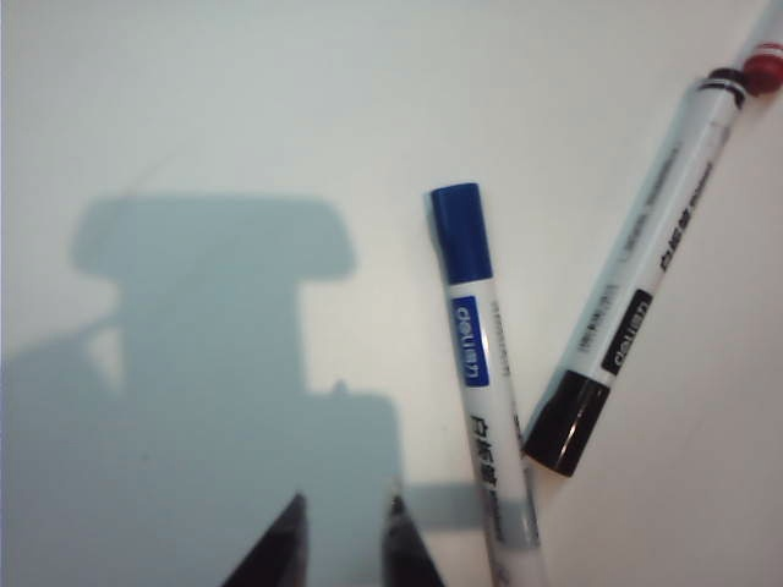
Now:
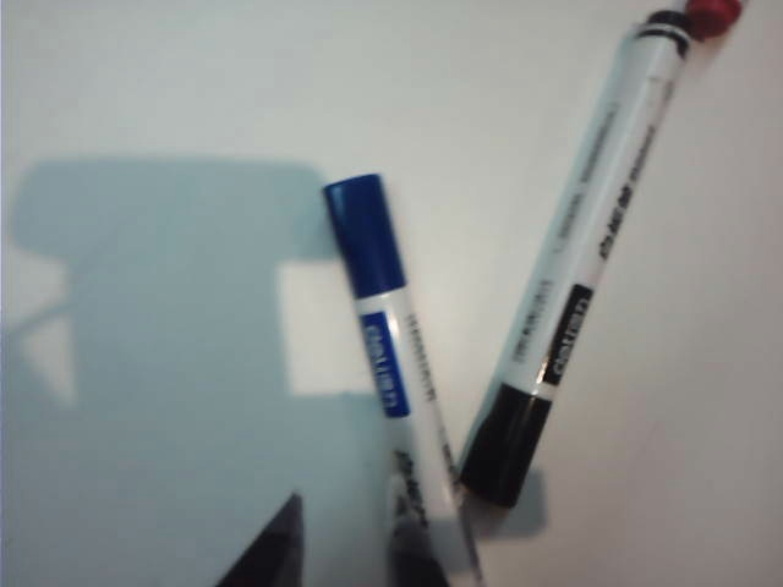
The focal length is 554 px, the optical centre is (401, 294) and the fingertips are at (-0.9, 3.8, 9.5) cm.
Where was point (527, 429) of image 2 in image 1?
[587, 410]
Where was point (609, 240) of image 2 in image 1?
[669, 255]
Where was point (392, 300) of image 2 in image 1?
[480, 287]
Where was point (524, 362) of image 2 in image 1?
[588, 353]
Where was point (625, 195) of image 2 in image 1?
[685, 218]
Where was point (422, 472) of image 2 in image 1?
[494, 436]
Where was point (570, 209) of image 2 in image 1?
[636, 227]
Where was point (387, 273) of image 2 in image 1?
[478, 265]
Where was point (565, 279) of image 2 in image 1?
[629, 285]
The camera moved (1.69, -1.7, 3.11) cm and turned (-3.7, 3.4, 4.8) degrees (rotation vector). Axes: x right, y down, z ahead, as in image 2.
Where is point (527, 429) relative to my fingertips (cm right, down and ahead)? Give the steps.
Same point in image 1: (587, 410)
Lens distortion: small
Corrected for the turn = (587, 410) rotated by (3.7, -3.4, -4.8) degrees = (557, 357)
Parallax in y = 357 - 429 = -72 px
Pixels from centre = 357 - 294 = 63 px
Depth = (focal length * move down - pixels from centre * move ahead) / parallax = (554 * (-1.7) - 63 * 3.11) / (-72) = (-941.8 - 195.93) / (-72) = -1137.73 / (-72) = 15.8 cm
Right of the camera = (x - centre x) * depth / focal length = (527 - 401) * 15.8 / 554 = 3.6 cm
Down from the camera = (y - centre y) * depth / focal length = (429 - 294) * 15.8 / 554 = 3.9 cm
Offset = (right, down, depth) - fingertips = (3.6, 3.9, 15.8) - (-0.9, 3.8, 9.5) = (4.5, 0.1, 6.3) cm
Between the fingers? no
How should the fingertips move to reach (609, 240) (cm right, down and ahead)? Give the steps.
Same point in image 1: (669, 255)
Lens distortion: small
Corrected for the turn = (669, 255) rotated by (3.7, -3.4, -4.8) degrees = (626, 200)
Parallax in y = 200 - 240 = -40 px
Pixels from centre = 200 - 294 = -94 px
Depth = (focal length * move down - pixels from centre * move ahead) / parallax = (554 * (-1.7) - (-94) * 3.11) / (-40) = (-941.8 - (-292.34)) / (-40) = -649.46 / (-40) = 16.2 cm
Right of the camera = (x - centre x) * depth / focal length = (609 - 401) * 16.2 / 554 = 6.1 cm
Down from the camera = (y - centre y) * depth / focal length = (240 - 294) * 16.2 / 554 = -1.6 cm
Offset = (right, down, depth) - fingertips = (6.1, -1.6, 16.2) - (-0.9, 3.8, 9.5) = (7.0, -5.4, 6.7) cm
Between the fingers? no
